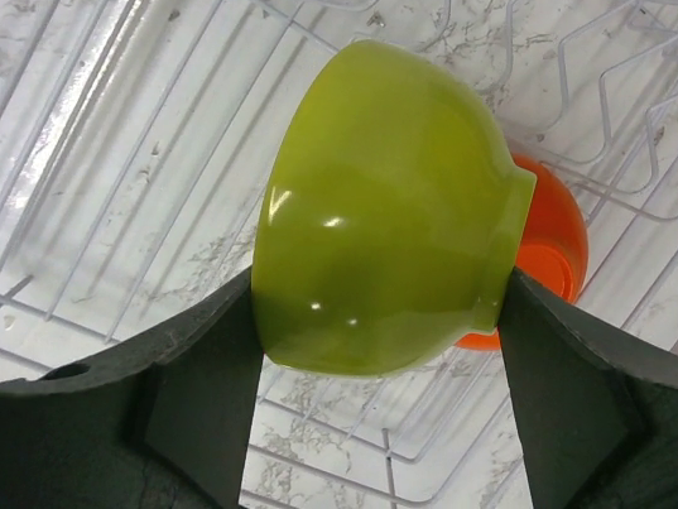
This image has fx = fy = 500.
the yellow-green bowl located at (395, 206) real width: 6 cm
